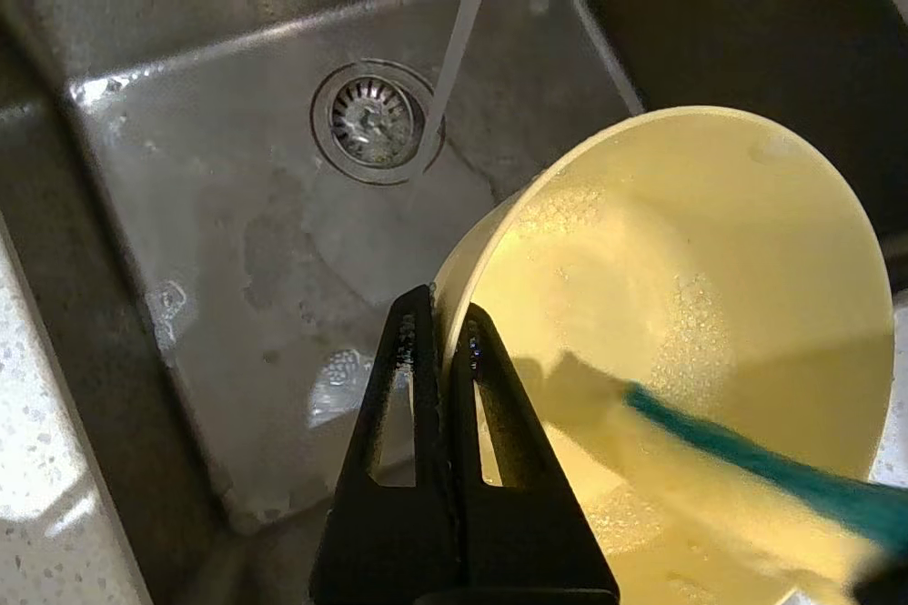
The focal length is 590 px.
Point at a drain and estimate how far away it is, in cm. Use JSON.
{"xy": [368, 121], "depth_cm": 51.2}
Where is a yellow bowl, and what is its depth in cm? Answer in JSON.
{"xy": [679, 262], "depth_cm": 17.7}
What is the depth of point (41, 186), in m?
0.327
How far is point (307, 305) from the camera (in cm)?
47.4
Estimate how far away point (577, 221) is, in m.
0.169
